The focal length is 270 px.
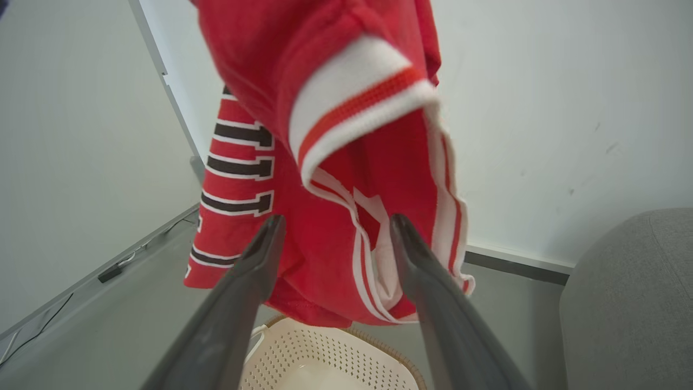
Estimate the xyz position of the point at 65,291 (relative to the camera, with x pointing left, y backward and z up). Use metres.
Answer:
(0.762, -0.680, -0.208)

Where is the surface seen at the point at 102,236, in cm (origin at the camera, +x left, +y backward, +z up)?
(68.8, -72.3, -6.0)

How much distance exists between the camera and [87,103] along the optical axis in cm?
62.1

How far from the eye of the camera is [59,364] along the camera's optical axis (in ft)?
1.924

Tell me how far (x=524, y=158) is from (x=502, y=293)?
0.325 m

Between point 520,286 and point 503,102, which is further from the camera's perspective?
point 520,286

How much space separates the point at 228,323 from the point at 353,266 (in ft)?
0.221

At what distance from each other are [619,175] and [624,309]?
0.896 feet

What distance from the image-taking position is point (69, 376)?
562 millimetres

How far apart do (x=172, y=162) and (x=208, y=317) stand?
3.085 ft

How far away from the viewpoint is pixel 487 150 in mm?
519

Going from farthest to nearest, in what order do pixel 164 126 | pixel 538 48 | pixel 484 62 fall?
pixel 164 126
pixel 484 62
pixel 538 48

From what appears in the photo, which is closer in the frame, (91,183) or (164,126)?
(91,183)

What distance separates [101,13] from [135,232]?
58.1cm

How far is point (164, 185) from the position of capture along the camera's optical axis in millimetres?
826

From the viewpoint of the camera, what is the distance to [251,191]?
0.110 meters

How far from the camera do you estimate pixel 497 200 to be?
566mm

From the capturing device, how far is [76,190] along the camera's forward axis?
648mm

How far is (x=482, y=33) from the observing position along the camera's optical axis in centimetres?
41.9

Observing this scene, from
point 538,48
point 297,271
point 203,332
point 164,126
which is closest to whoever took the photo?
point 203,332

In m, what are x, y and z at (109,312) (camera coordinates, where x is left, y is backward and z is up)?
(0.654, -0.704, -0.271)

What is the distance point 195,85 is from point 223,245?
0.871 m

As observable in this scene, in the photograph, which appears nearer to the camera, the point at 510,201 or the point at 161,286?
the point at 510,201
